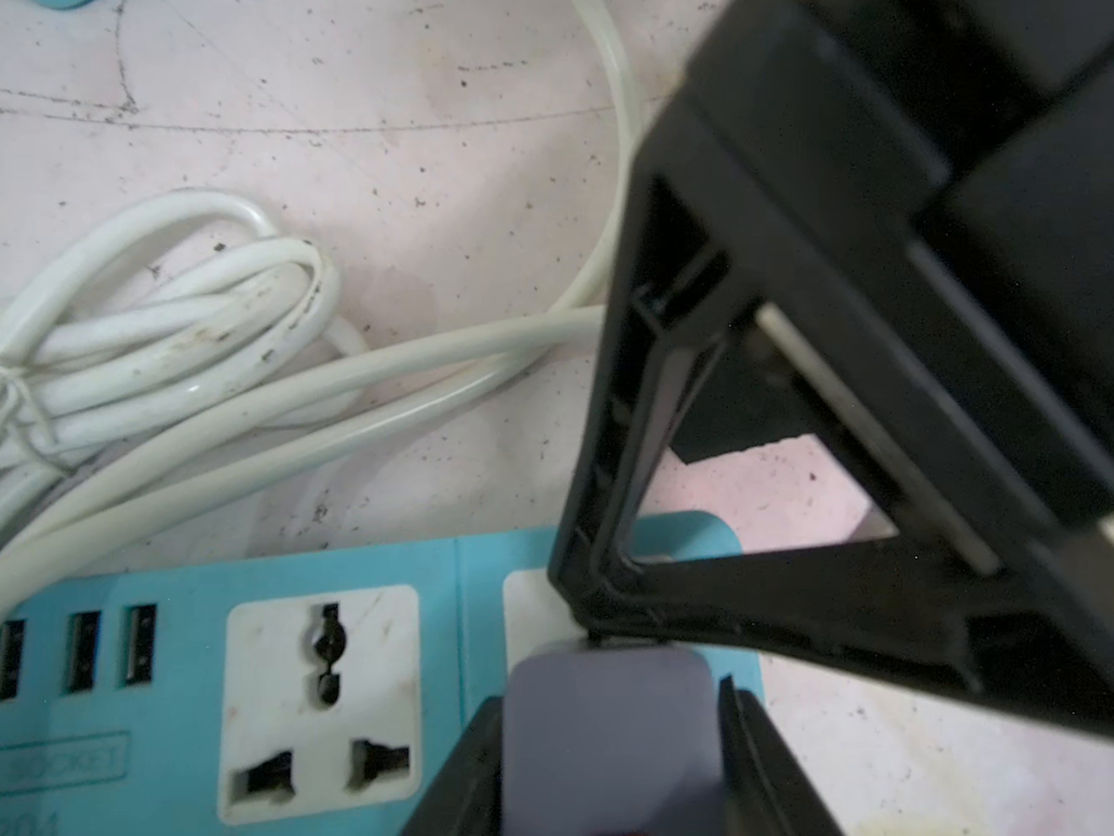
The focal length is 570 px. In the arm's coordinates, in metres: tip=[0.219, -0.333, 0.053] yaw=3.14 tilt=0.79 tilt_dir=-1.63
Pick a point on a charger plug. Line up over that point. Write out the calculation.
Charger plug: at (615, 780)
Where the gripper would land: (620, 727)
Gap right in the image: about -0.002 m
Gap up in the image: about -0.001 m
Image right, in the arm's axes = (cos(yaw), sin(yaw)) = (cos(3.14), sin(3.14)) = (-1.000, 0.002)
Image up, in the arm's axes = (-sin(yaw), cos(yaw)) = (-0.002, -1.000)
Move = gap right * image right + gap up * image up = -0.002 * (-1.000, 0.002) + (-0.001) * (-0.002, -1.000) = (0.002, 0.001) m
Goal = tip + move = (0.219, -0.333) + (0.002, 0.001) = (0.221, -0.332) m
Distance to move = sqrt(0.002^2 + 0.001^2) = 0.002 m
Already lined up (within 0.02 m)? 0.002 < 0.02, so yes
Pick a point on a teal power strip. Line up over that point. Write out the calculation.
Teal power strip: at (170, 808)
Where the gripper would land: (620, 727)
Gap right in the image: about -0.075 m
Gap up in the image: about -0.012 m
Image right, in the arm's axes = (cos(yaw), sin(yaw)) = (cos(3.14), sin(3.14)) = (-1.000, 0.002)
Image up, in the arm's axes = (-sin(yaw), cos(yaw)) = (-0.002, -1.000)
Move = gap right * image right + gap up * image up = -0.075 * (-1.000, 0.002) + (-0.012) * (-0.002, -1.000) = (0.075, 0.012) m
Goal = tip + move = (0.219, -0.333) + (0.075, 0.012) = (0.294, -0.321) m
Distance to move = sqrt(0.075^2 + 0.012^2) = 0.076 m
Already lined up (within 0.02 m)? 0.076 >= 0.02, so no
